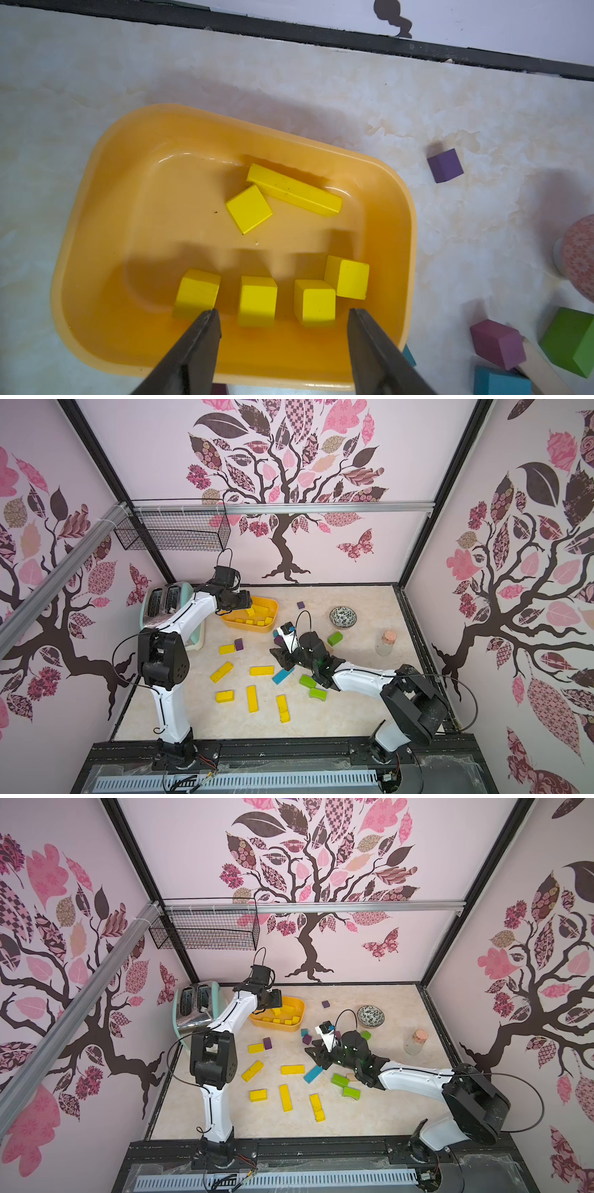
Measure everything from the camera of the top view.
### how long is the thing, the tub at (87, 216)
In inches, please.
Approximately 9.8 inches

